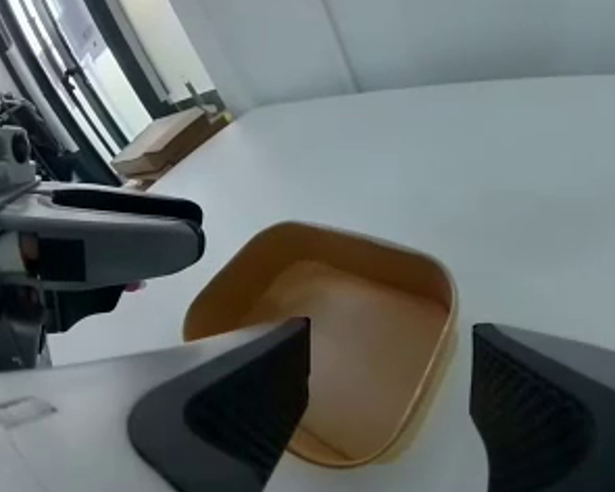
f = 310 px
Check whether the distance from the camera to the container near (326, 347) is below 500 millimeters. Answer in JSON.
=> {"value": true}
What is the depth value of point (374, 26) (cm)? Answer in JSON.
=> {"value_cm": 43.6}
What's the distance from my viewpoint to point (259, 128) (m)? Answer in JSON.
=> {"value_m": 0.601}
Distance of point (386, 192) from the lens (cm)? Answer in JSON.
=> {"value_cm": 30.9}
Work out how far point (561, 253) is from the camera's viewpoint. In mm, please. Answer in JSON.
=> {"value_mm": 175}
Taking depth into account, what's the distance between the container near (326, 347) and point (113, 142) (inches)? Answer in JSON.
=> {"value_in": 104.4}
